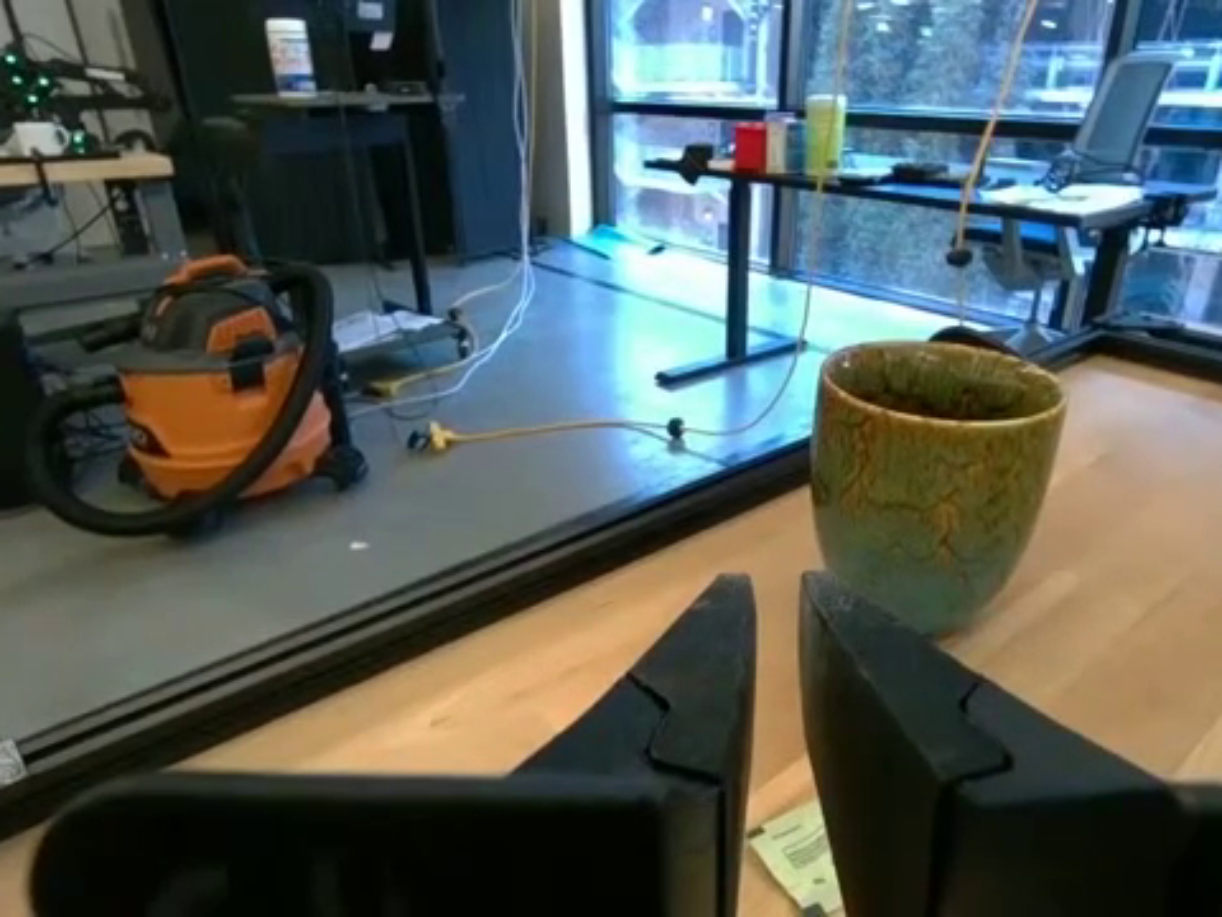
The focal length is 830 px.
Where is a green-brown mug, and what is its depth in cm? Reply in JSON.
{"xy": [933, 396], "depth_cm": 38.7}
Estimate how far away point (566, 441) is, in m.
2.81
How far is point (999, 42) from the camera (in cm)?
339.1
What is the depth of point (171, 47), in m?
3.04
